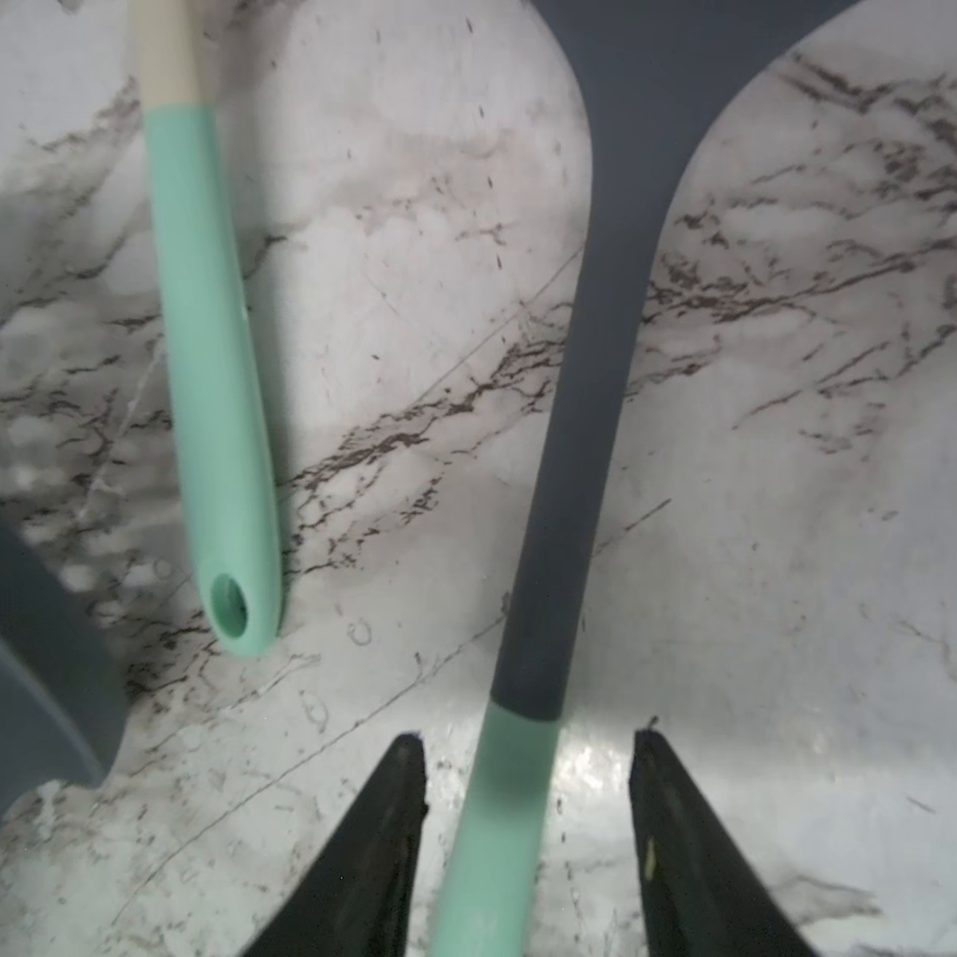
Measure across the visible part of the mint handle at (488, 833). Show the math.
True span ≈ 1.9 cm
Edge pixels: (457, 828), (541, 842)
Apparent span = √((541 − 457)² + (842 − 828)²) = 85 px
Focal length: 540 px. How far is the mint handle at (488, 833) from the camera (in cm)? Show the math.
Distance = focal length × true span / apparent span = 540 × 1.9 / 85 = 12.1 cm
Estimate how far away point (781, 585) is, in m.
0.110
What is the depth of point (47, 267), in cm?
13.5
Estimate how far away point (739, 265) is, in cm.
10.7
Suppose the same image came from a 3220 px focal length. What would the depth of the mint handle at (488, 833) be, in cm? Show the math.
Distance = focal length × true span / apparent span = 3220 × 1.9 / 85 = 72.0 cm
